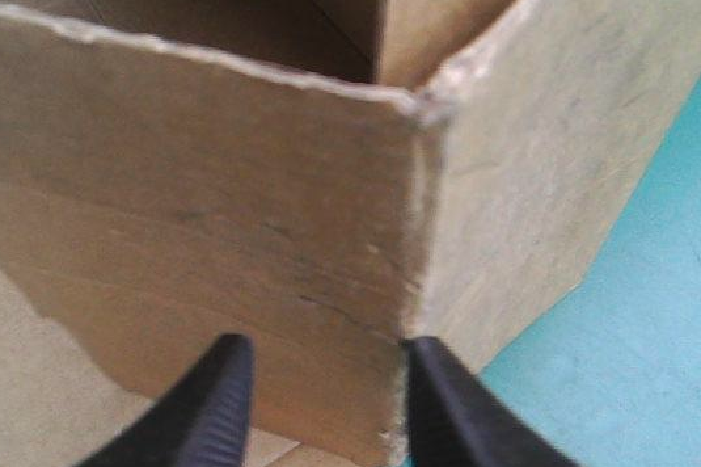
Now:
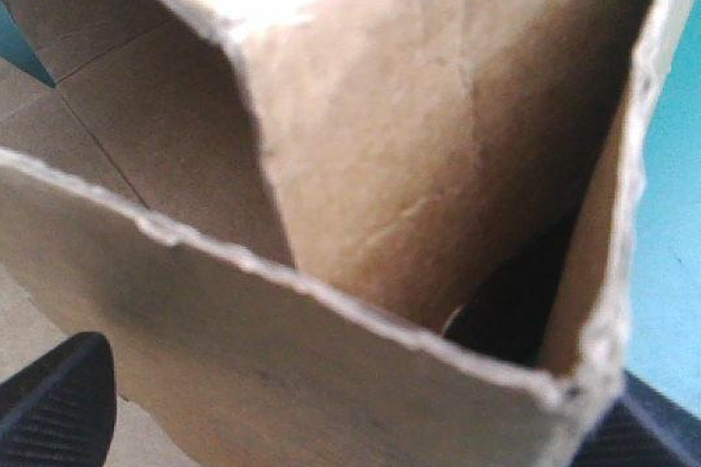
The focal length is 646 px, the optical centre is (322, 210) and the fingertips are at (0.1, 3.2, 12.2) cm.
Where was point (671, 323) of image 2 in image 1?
[683, 316]
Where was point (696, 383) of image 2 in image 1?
[700, 377]
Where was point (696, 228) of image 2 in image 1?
out of view
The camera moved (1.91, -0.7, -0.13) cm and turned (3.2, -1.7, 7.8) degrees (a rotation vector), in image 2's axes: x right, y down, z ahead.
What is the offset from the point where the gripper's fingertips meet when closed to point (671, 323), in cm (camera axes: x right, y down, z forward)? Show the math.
Same point in image 1: (683, 316)
Lens distortion: small
Without the rotation = (683, 316) rotated by (-3.2, 1.7, -7.8) degrees = (726, 303)
Disparity in x = 726 - 671 = 55 px
Pixels from centre = 726 - 322 = 404 px
Depth = (focal length * move right - pixels from centre * move ahead) / disparity = (646 * 1.91 - 404 * (-0.13)) / 55 = (1233.86 - (-52.52)) / 55 = 1286.38 / 55 = 23.4 cm
Right of the camera ~ 12.5 cm
Down from the camera ~ 4.0 cm
Offset = (right, down, depth) - fingertips = (12.5, 4.0, 23.4) - (0.1, 3.2, 12.2) = (12.4, 0.8, 11.2) cm
Between the fingers? no
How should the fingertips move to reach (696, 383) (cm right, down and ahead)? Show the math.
Same point in image 1: (700, 377)
Lens distortion: small
Without the rotation = (700, 377) rotated by (-3.2, 1.7, -7.8) degrees = (754, 363)
Disparity in x = 754 - 696 = 58 px
Pixels from centre = 754 - 322 = 432 px
Depth = (focal length * move right - pixels from centre * move ahead) / disparity = (646 * 1.91 - 432 * (-0.13)) / 58 = (1233.86 - (-56.16)) / 58 = 1290.02 / 58 = 22.2 cm
Right of the camera ~ 12.7 cm
Down from the camera ~ 5.9 cm
Offset = (right, down, depth) - fingertips = (12.7, 5.9, 22.2) - (0.1, 3.2, 12.2) = (12.6, 2.7, 10.0) cm
Between the fingers? no
